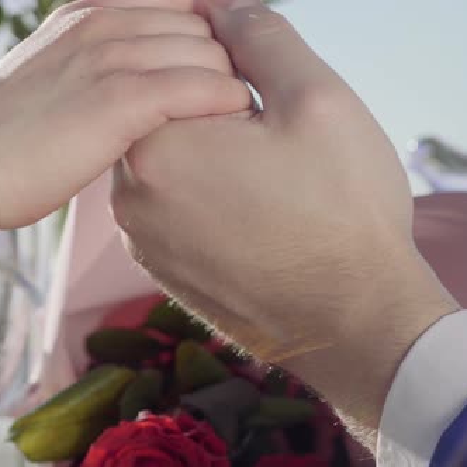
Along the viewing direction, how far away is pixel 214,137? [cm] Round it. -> 62 cm.
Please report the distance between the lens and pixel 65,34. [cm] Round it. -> 65 cm.
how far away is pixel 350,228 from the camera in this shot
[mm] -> 590 mm.
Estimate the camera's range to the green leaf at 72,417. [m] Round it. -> 0.73 m.
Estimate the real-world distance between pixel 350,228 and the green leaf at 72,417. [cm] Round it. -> 19 cm.
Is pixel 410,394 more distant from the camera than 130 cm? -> No.
